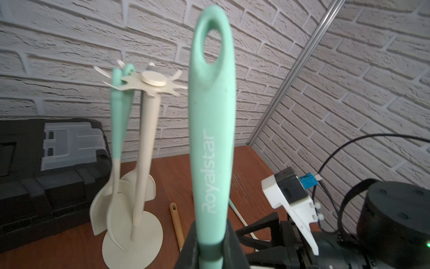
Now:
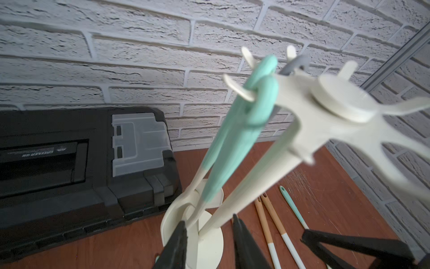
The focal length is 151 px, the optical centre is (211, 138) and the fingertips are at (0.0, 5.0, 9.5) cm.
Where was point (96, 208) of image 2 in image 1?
[19, 199]
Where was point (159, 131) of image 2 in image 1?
[95, 135]
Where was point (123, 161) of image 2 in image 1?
[53, 158]
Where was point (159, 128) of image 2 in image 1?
[95, 133]
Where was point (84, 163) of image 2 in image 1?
[9, 161]
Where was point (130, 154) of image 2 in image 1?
[61, 153]
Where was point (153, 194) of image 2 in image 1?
[83, 185]
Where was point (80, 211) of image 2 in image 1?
[1, 204]
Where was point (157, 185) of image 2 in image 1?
[88, 176]
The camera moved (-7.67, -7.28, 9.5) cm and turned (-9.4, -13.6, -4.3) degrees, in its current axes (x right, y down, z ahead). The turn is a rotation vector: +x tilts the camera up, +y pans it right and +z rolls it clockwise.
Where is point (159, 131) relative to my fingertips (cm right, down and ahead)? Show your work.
In image 1: (95, 135)
Lens distortion: small
Corrected for the turn = (95, 135) rotated by (9.4, 13.6, 4.3) degrees = (144, 105)
Disparity in y = 105 − 131 = -26 px
Pixels from centre = 105 − 138 = -33 px
Depth = (focal length × move down − pixels from centre × move ahead) ÷ disparity = (151 × (-7.28) − (-33) × 9.5) ÷ (-26) = (-1099.28 − (-313.5)) ÷ (-26) = -785.78 ÷ (-26) = 30.2 cm
Right of the camera = (x − centre x) × depth ÷ focal length = (159 − 211) × 30.2 ÷ 151 = -10.4 cm
Down from the camera = (y − centre y) × depth ÷ focal length = (131 − 138) × 30.2 ÷ 151 = -1.4 cm
From the fingertips = (right, down, depth) − fingertips = (-10.4, -1.4, 30.2) − (0.0, 5.0, 9.5) = (-10.4, -6.4, 20.7) cm
Would closing now pinch that exact spot? no
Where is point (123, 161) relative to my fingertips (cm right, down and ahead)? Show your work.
In image 1: (53, 158)
Lens distortion: small
Corrected for the turn = (53, 158) rotated by (9.4, 13.6, 4.3) degrees = (114, 123)
Disparity in y = 123 − 161 = -38 px
Pixels from centre = 123 − 138 = -15 px
Depth = (focal length × move down − pixels from centre × move ahead) ÷ disparity = (151 × (-7.28) − (-15) × 9.5) ÷ (-38) = (-1099.28 − (-142.5)) ÷ (-38) = -956.78 ÷ (-38) = 25.2 cm
Right of the camera ≈ -14.8 cm
Down from the camera ≈ 3.5 cm
From the fingertips = (right, down, depth) − fingertips = (-14.8, 3.5, 25.2) − (0.0, 5.0, 9.5) = (-14.8, -1.5, 15.7) cm
Would closing now pinch that exact spot? no
